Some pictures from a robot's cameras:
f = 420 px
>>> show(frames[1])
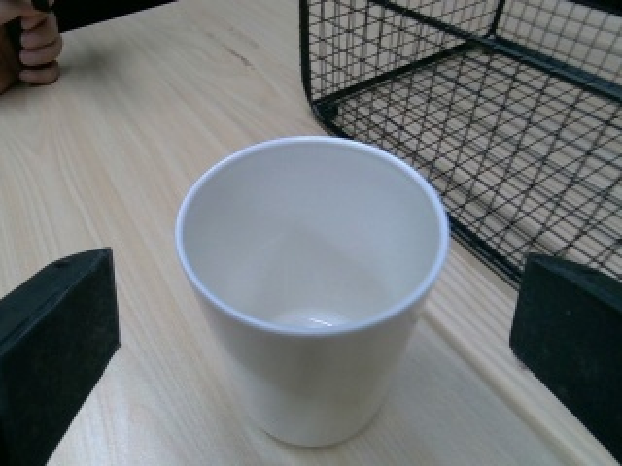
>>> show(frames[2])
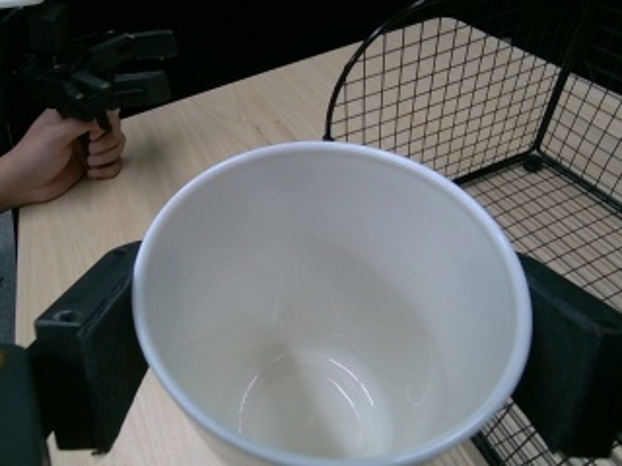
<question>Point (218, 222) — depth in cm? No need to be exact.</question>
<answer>9</answer>
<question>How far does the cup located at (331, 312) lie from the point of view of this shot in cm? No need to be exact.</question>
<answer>12</answer>
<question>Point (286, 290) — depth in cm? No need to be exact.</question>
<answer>11</answer>
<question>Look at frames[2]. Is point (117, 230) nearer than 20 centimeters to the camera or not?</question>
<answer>nope</answer>
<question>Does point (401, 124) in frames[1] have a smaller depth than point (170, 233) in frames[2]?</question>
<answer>nope</answer>
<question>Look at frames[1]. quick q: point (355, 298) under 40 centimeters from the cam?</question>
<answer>yep</answer>
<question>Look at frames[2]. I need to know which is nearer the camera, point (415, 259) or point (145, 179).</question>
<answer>point (415, 259)</answer>
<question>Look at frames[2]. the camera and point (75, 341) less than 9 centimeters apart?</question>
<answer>yep</answer>
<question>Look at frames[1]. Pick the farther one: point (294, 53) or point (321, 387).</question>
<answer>point (294, 53)</answer>
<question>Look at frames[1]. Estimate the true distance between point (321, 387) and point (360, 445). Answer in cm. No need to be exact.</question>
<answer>7</answer>
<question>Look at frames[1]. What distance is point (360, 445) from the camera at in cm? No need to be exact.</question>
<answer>17</answer>
